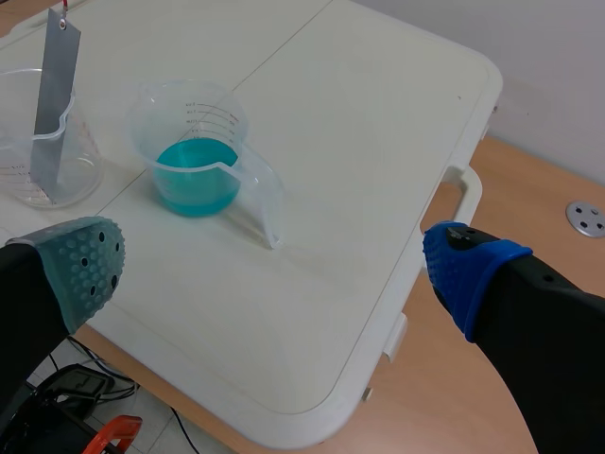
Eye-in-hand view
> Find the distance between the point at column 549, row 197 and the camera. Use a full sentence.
The camera is separated from the point at column 549, row 197 by 673mm.
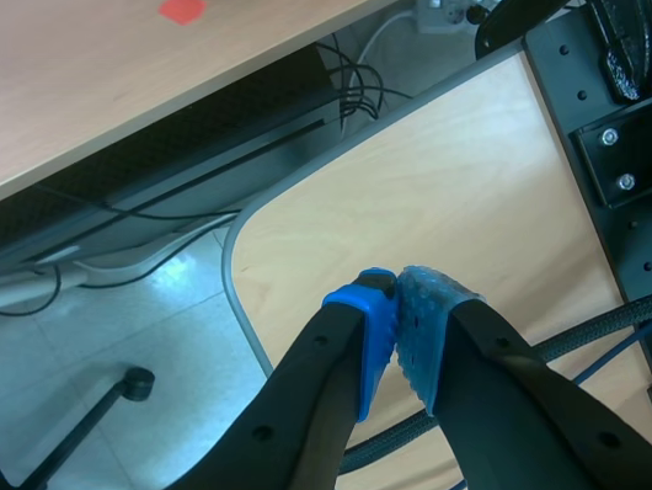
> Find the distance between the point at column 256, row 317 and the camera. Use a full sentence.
The camera is separated from the point at column 256, row 317 by 319mm.
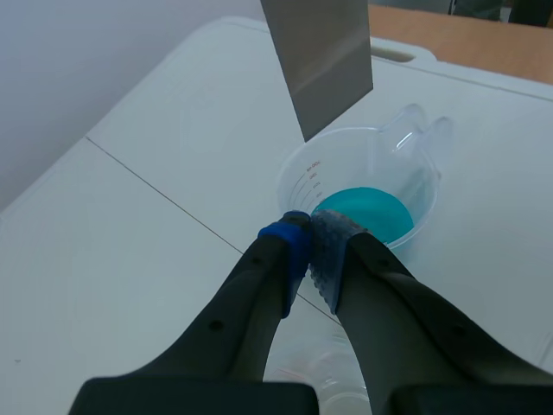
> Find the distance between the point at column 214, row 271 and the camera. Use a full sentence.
The camera is separated from the point at column 214, row 271 by 298mm.
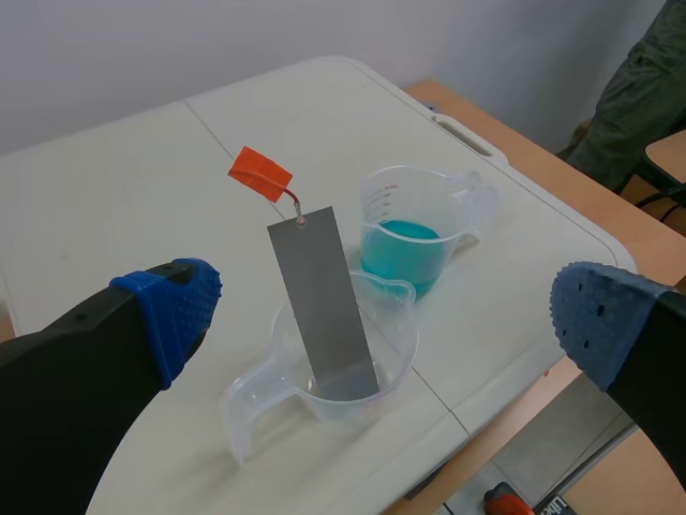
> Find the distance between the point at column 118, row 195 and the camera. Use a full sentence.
The camera is separated from the point at column 118, row 195 by 452mm.
